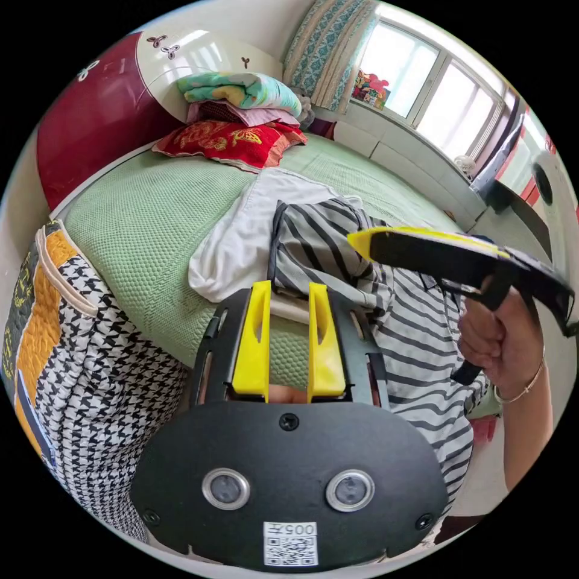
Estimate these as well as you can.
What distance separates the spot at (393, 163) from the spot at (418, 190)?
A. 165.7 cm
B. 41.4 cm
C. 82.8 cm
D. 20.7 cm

B

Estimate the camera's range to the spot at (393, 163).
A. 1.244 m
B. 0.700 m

A

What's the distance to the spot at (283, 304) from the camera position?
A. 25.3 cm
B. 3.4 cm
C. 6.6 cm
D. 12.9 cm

A

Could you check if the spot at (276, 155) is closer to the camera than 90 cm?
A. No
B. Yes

B

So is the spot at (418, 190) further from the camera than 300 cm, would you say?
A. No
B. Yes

A

